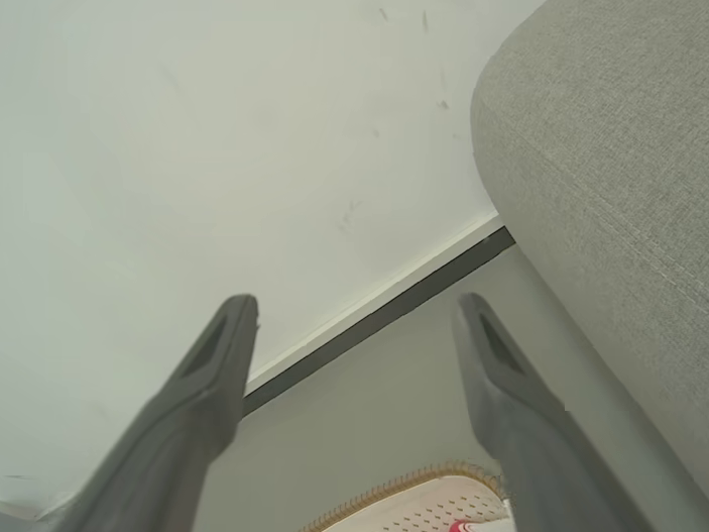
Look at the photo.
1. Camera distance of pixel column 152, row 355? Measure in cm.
Along the camera's viewing axis, pixel column 152, row 355 is 80.1 cm out.
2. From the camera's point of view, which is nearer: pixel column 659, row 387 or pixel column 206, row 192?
From the camera's viewpoint, the closer of pixel column 659, row 387 and pixel column 206, row 192 is pixel column 659, row 387.
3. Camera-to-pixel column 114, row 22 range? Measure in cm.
In this image, the depth of pixel column 114, row 22 is roughly 54.1 cm.
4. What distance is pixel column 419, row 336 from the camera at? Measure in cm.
The scene depth at pixel column 419, row 336 is 75.8 cm.
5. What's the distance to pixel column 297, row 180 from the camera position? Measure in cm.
Seen from the camera, pixel column 297, row 180 lies at a depth of 65.7 cm.
